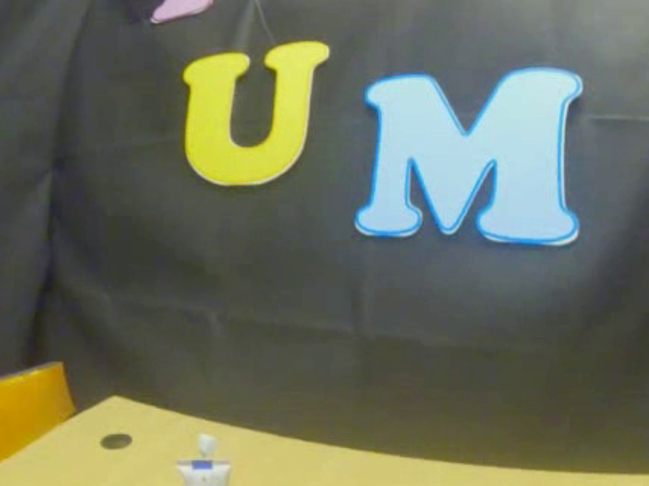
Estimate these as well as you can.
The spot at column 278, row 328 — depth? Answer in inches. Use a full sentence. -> The range from the camera to the spot at column 278, row 328 is 32.9 inches.
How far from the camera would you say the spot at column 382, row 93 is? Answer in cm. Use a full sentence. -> In this image, the depth of the spot at column 382, row 93 is roughly 76.7 centimeters.
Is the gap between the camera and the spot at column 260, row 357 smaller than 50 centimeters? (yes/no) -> No
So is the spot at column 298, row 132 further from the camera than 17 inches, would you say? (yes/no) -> Yes
